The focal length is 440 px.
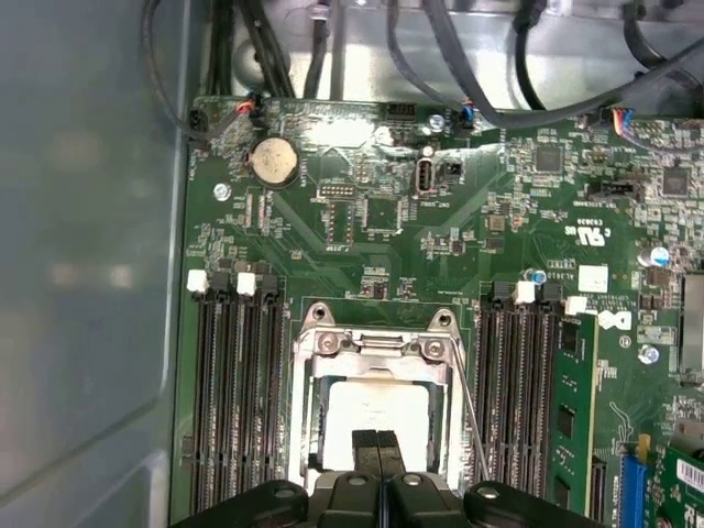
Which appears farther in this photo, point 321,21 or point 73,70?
point 321,21

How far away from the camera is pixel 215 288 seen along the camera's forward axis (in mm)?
179

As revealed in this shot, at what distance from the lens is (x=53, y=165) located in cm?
11.3

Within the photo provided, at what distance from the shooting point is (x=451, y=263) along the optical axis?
7.70 inches

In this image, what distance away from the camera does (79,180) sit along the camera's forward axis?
0.124m

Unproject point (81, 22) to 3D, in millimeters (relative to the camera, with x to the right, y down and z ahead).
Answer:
(-76, -70, 122)

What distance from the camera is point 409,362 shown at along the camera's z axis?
18.8 centimetres

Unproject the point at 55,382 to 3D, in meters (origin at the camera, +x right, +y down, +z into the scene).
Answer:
(-0.081, 0.031, 0.118)

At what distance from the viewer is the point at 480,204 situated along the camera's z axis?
196 mm

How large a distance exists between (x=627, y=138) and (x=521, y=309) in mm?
90

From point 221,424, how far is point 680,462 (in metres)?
0.185

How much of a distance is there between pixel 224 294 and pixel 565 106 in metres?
0.182

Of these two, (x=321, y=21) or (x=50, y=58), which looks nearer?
(x=50, y=58)

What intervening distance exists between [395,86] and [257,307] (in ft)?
0.406

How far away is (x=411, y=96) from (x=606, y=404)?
0.168 m

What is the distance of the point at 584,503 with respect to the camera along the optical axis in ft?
0.533

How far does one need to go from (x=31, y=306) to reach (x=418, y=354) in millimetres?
139

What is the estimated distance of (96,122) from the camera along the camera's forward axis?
13.1cm

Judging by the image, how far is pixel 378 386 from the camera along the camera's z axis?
186 mm

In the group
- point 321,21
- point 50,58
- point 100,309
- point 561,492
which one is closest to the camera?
point 50,58

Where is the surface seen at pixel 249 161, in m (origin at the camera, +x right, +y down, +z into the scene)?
(-0.044, -0.047, 0.189)

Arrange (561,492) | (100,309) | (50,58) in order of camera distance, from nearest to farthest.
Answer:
(50,58) < (100,309) < (561,492)
